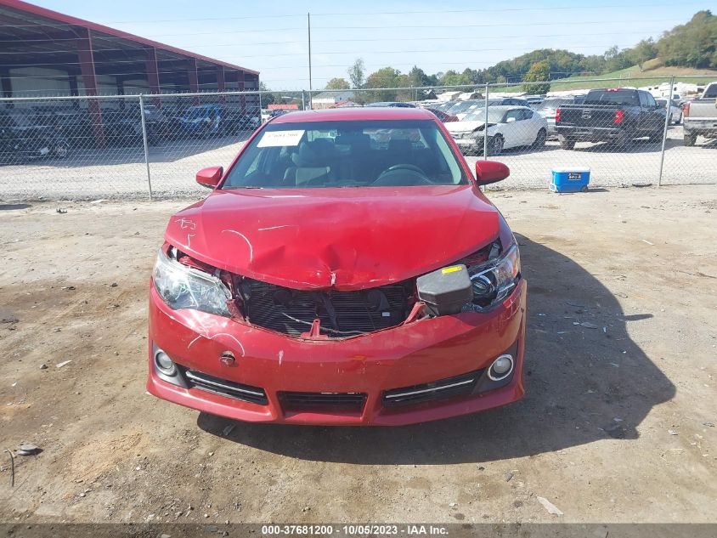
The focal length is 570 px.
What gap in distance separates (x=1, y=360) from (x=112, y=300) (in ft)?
4.08

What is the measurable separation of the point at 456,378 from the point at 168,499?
1368 millimetres

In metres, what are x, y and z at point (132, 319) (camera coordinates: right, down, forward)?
(-1.81, 0.41, 4.53)

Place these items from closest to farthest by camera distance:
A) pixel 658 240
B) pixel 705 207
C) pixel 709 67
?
pixel 658 240 < pixel 705 207 < pixel 709 67

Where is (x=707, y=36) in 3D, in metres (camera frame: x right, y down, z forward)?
(43.06, -28.64, 69.90)

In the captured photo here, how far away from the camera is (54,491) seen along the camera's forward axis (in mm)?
2507

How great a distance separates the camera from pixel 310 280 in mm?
2490

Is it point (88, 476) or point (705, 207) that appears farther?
point (705, 207)

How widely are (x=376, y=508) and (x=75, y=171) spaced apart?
16319 mm

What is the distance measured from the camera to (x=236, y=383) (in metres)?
2.59

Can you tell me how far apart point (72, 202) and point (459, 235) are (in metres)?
9.83

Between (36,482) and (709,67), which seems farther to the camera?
(709,67)

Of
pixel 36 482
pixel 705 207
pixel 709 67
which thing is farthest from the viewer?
pixel 709 67

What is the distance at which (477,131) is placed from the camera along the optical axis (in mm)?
15076

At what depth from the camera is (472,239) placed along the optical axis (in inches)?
109

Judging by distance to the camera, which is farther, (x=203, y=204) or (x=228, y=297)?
(x=203, y=204)

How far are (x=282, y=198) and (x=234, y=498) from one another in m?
1.69

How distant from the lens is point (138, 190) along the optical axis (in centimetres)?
1181

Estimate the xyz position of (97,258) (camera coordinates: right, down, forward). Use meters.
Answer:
(-2.95, -0.12, 6.41)

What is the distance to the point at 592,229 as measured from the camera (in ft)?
24.0

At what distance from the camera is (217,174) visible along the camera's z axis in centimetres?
408

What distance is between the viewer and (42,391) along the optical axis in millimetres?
3410

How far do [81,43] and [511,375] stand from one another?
23.9 m
